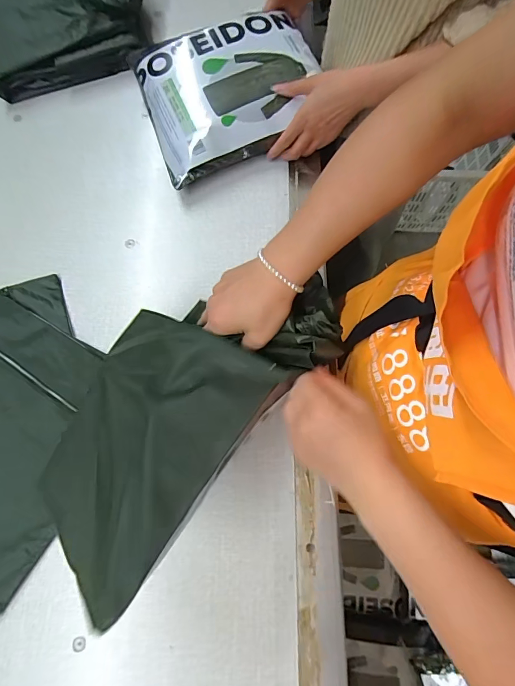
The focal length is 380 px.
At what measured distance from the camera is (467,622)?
263 mm

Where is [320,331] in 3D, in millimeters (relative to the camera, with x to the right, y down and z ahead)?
(61, -13, 366)

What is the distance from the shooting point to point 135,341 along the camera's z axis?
397 millimetres

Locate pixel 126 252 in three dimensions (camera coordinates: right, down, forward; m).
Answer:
(-0.194, -0.135, 0.545)

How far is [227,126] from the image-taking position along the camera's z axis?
51.7cm

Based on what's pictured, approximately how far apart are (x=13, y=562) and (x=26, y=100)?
2.292ft

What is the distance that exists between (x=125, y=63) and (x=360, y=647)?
1.212m

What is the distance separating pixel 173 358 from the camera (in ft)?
1.179

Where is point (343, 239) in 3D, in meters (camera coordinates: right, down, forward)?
(0.076, -0.093, 0.330)

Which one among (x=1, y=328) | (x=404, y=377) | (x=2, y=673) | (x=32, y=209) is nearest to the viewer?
(x=404, y=377)

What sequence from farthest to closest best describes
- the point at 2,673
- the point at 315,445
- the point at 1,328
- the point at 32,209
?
the point at 32,209 > the point at 1,328 > the point at 2,673 > the point at 315,445

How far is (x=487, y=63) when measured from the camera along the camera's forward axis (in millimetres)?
244

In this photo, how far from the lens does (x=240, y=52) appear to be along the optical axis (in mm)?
535

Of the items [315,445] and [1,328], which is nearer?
[315,445]

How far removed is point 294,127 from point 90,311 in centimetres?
38.5

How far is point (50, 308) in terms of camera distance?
515 mm

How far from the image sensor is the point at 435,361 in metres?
0.281

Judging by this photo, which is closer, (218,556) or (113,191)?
(218,556)

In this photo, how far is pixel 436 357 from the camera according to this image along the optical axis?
282 mm

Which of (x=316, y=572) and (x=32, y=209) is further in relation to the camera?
(x=32, y=209)

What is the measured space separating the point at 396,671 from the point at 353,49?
1126mm

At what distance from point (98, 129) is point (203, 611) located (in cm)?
69.4

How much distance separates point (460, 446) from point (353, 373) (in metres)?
0.207
